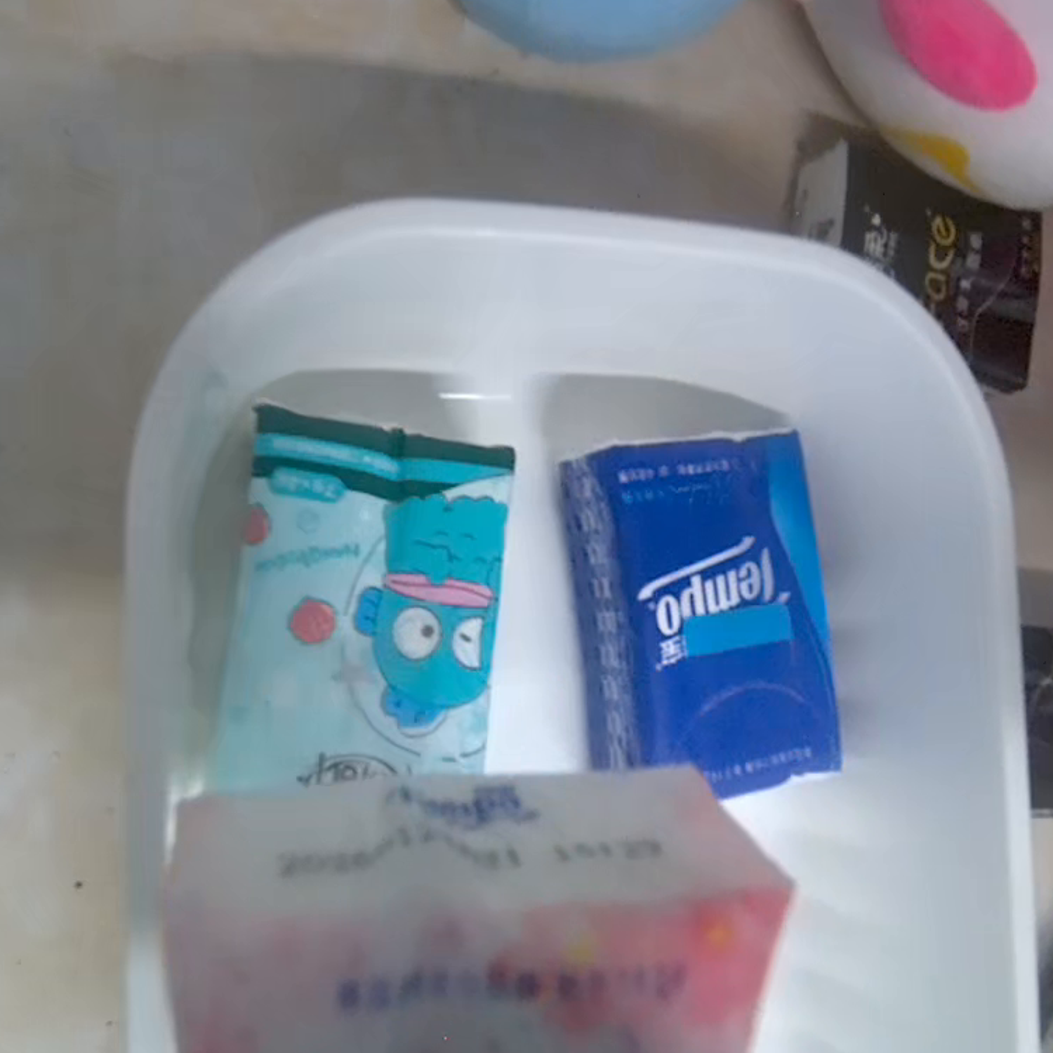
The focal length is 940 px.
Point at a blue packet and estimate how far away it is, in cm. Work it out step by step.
Position in the image: (694, 551)
Opposite edges: (580, 631), (824, 604)
Size in the image = √((824 − 580)² + (631 − 604)²) = 245 px
Physical size ≈ 5.1 cm
Distance from the camera = focal length × physical size / size in the image = 940 × 5.1 / 245 = 19.6 cm
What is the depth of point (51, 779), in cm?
19.0
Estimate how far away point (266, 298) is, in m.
0.147
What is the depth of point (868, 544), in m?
0.193
